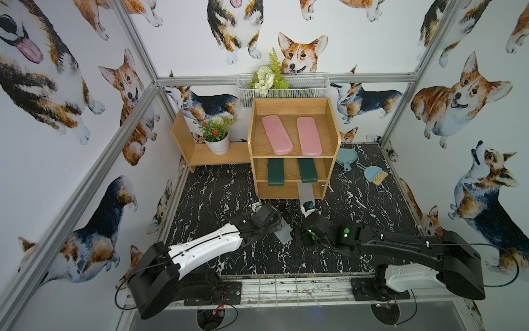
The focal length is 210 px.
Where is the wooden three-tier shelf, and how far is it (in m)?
(327, 127), 0.862 m
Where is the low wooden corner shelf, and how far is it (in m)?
(196, 154), 1.117 m
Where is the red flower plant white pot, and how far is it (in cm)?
(216, 134), 99.5 cm
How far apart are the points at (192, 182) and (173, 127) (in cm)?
31.2
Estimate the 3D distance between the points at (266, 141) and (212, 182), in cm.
44.8
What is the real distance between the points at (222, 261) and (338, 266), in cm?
46.5
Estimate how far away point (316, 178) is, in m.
0.861
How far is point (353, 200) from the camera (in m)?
1.006
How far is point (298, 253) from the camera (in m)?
0.847
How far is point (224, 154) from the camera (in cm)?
110.2
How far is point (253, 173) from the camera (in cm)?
83.8
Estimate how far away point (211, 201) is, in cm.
100.7
